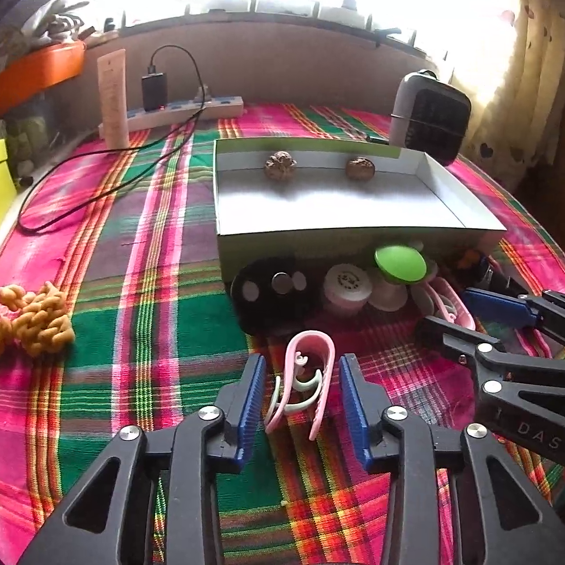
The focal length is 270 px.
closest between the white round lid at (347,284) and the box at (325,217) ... the white round lid
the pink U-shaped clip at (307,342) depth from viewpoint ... 12.0 cm
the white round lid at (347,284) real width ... 2.7 cm
